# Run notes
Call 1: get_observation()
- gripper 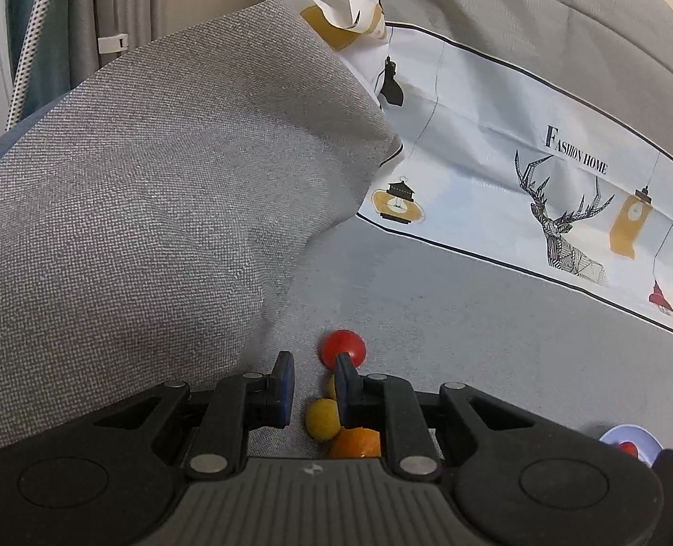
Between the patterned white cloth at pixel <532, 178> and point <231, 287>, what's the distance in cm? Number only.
44.8

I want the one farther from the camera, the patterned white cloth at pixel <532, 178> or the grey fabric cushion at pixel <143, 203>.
patterned white cloth

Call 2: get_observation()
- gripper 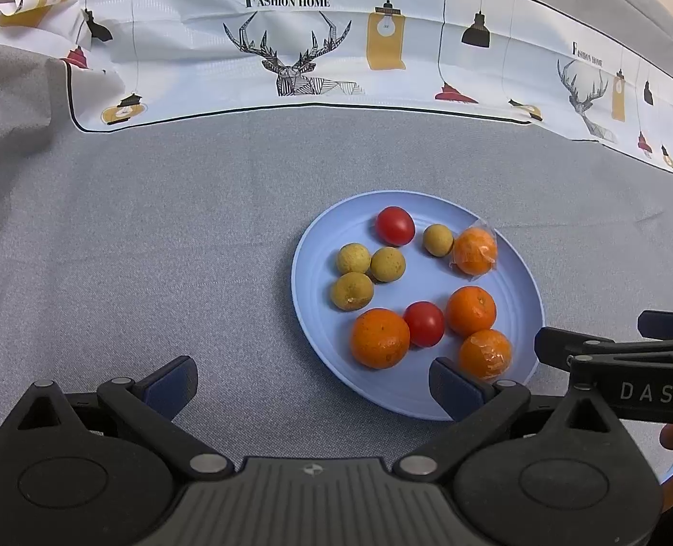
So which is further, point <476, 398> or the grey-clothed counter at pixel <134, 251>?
grey-clothed counter at pixel <134, 251>

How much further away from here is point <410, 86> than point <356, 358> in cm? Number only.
26.6

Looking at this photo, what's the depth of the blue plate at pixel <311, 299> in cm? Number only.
25.2

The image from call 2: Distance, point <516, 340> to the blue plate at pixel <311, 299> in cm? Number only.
16.4

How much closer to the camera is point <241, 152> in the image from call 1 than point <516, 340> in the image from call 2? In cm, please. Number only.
9.8

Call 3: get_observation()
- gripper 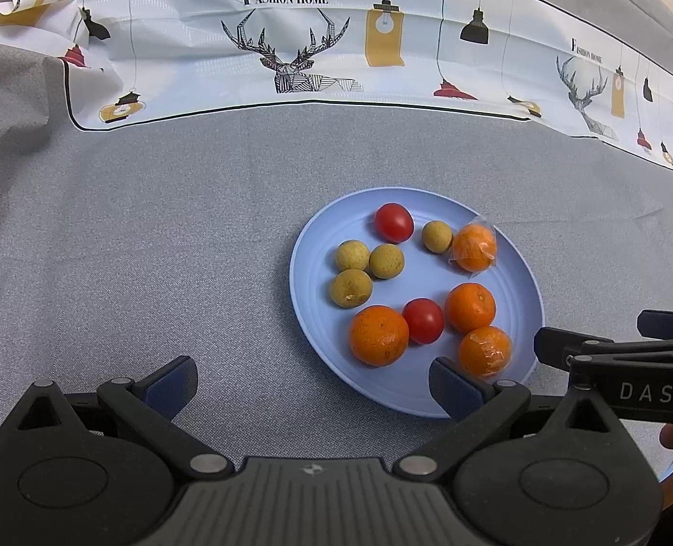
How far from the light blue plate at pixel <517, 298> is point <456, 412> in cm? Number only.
19.9

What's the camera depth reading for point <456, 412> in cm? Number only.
10.9

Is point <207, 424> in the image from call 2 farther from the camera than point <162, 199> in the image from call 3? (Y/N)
N

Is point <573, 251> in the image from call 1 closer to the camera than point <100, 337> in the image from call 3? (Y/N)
N

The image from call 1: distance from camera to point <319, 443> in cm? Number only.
22.2

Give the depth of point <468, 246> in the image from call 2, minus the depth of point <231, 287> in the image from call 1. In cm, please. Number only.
13.7

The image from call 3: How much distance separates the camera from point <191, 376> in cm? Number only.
12.9

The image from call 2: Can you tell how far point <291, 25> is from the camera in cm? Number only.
42.8

